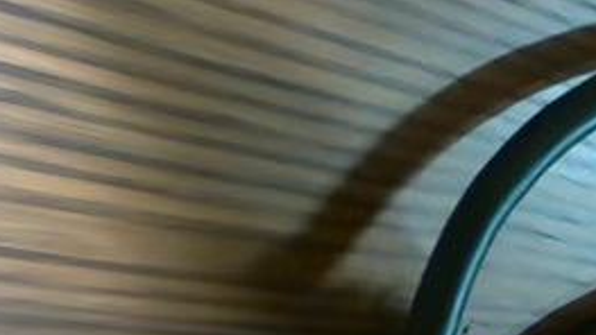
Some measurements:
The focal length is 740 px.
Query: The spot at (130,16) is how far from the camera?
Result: That's 72mm.
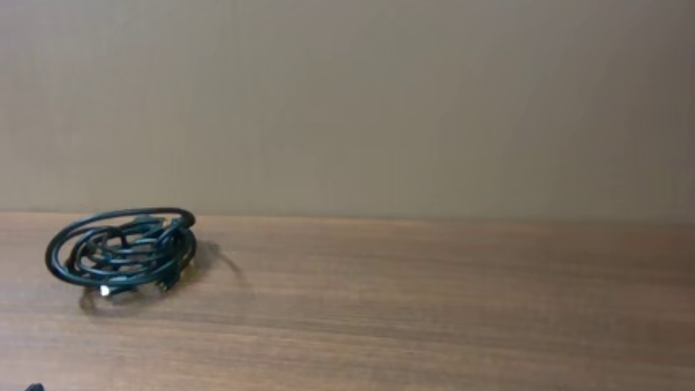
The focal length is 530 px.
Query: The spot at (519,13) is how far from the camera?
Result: That's 548mm.
